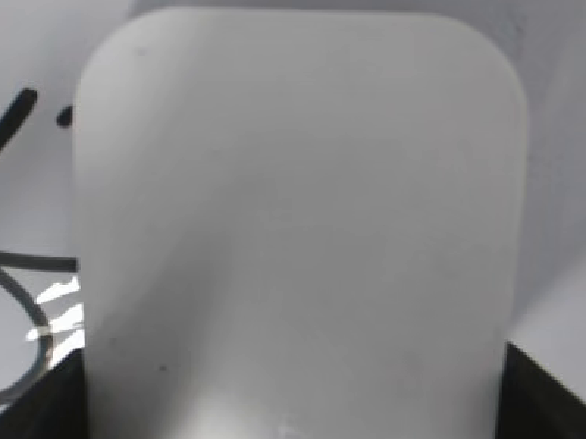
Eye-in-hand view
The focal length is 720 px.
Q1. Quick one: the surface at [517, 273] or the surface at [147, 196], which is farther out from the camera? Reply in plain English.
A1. Probably the surface at [517, 273].

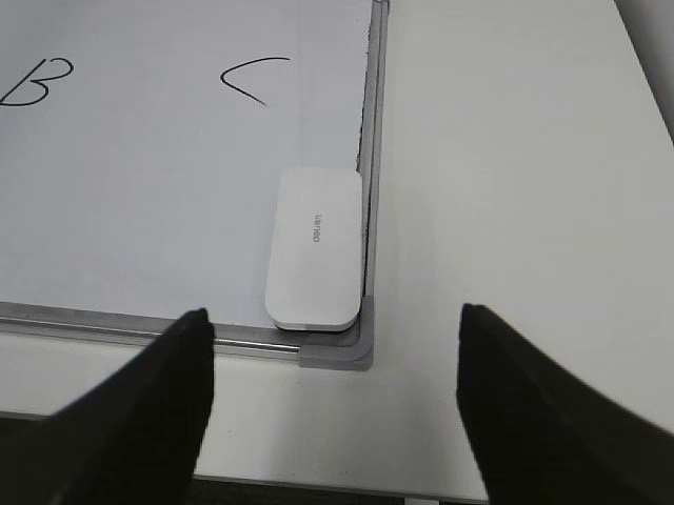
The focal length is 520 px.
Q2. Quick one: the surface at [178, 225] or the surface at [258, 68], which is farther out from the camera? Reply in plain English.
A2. Probably the surface at [258, 68].

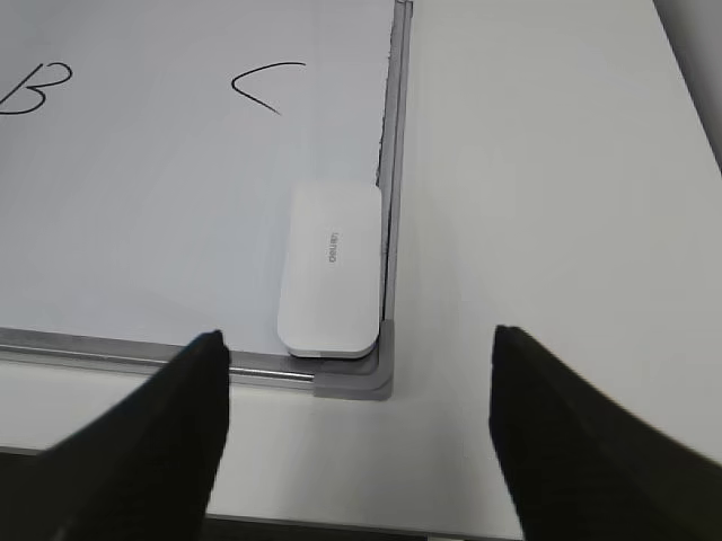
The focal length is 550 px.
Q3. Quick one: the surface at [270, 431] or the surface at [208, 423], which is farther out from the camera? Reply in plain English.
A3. Probably the surface at [270, 431].

